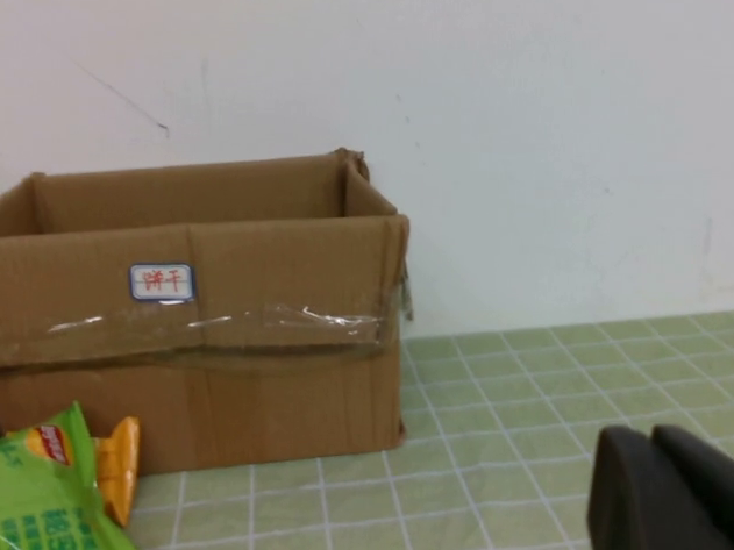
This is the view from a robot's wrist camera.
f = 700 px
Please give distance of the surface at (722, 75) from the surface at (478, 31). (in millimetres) I get 236 millimetres.
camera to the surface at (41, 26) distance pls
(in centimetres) Its depth is about 56 centimetres.
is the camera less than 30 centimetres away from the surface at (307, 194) nope
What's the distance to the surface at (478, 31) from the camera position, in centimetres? Roughly 61 centimetres from the viewpoint.
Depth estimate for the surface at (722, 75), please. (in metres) About 0.65 metres from the camera.
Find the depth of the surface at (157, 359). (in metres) That's 0.47 metres.
